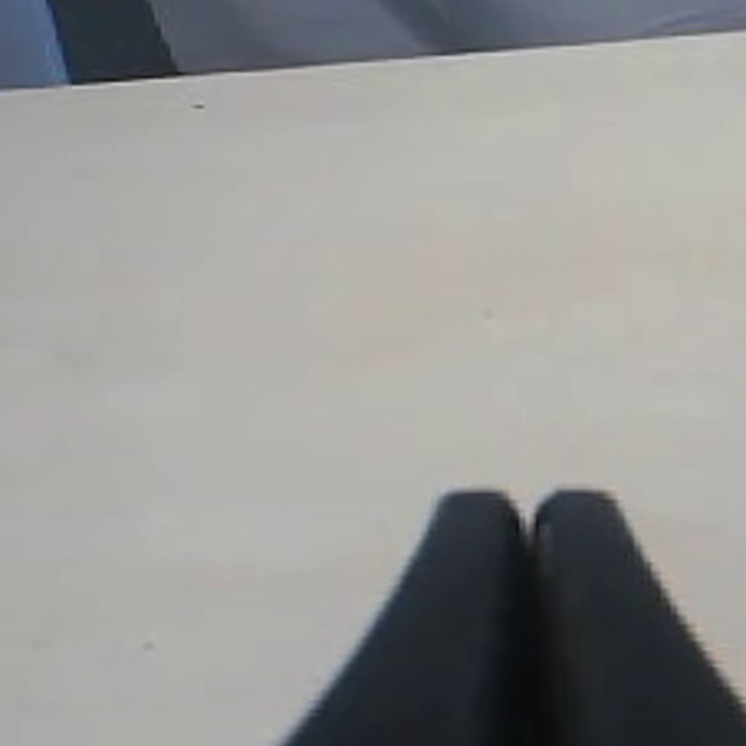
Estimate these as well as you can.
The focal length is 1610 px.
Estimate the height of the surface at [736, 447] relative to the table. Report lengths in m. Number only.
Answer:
0.000
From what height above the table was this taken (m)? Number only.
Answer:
0.281
